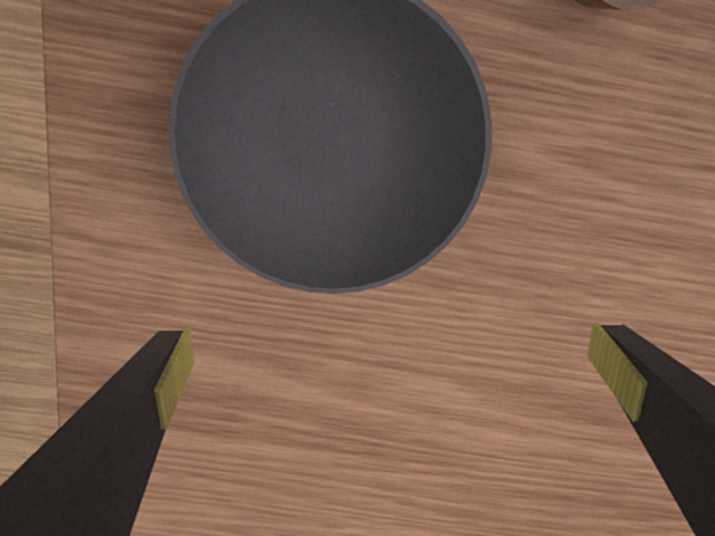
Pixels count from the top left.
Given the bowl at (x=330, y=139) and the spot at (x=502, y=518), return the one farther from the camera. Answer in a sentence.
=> The spot at (x=502, y=518), it's more distant.
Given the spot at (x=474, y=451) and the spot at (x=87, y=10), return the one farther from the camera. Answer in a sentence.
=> The spot at (x=474, y=451), it's more distant.
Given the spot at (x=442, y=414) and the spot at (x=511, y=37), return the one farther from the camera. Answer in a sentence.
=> The spot at (x=442, y=414), it's more distant.
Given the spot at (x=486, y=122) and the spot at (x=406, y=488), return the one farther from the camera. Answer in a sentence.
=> The spot at (x=406, y=488), it's more distant.
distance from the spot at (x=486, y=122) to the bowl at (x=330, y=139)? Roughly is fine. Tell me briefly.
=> Straight line: 9 cm.
